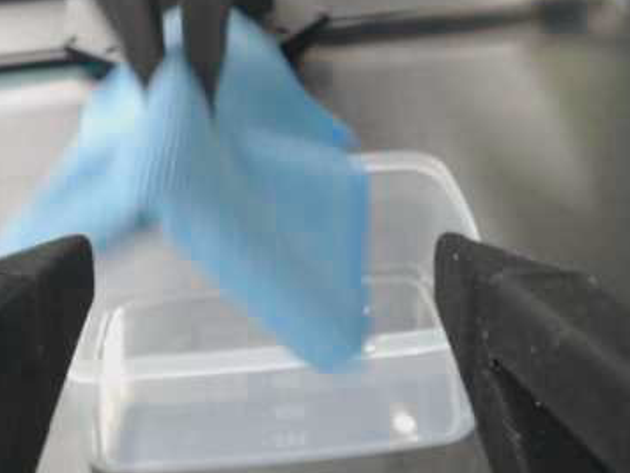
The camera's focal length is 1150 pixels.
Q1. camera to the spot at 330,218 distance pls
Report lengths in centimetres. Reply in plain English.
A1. In this image, the depth of the spot at 330,218 is roughly 32.4 cm.

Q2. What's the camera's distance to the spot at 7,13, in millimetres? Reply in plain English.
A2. From where the picture was taken, the spot at 7,13 is about 829 mm away.

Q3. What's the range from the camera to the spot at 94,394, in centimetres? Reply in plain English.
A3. The z-distance from the camera to the spot at 94,394 is 45.8 cm.

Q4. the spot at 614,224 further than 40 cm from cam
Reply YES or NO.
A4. YES

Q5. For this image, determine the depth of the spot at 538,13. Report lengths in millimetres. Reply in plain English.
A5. The camera sees the spot at 538,13 at a depth of 783 mm.

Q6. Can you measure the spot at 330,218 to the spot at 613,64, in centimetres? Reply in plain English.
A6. The spot at 613,64 lies at a distance from the spot at 330,218 of about 45.7 cm.

